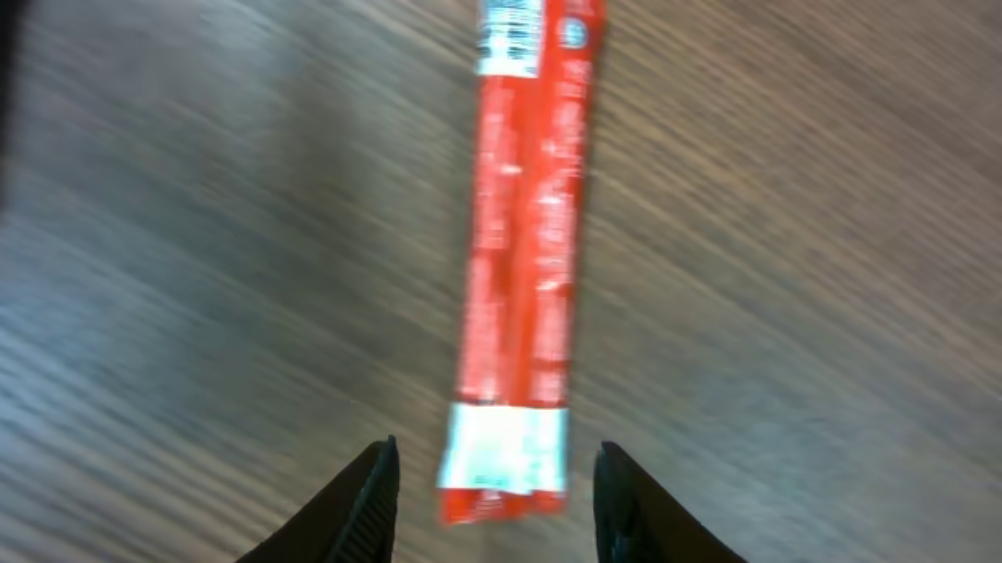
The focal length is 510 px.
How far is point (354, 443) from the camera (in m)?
0.141
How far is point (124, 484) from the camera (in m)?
0.139
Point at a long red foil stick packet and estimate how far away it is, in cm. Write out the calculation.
Location: (517, 268)
Opposite edges: (471, 258), (574, 266)
Apparent size = √((574 - 471)² + (266 - 258)²) = 103 px
Physical size ≈ 2.8 cm
Depth = focal length × physical size / apparent size = 510 × 2.8 / 103 = 13.9 cm
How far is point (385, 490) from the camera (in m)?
0.086
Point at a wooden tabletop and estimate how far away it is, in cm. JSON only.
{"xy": [814, 313], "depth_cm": 14.5}
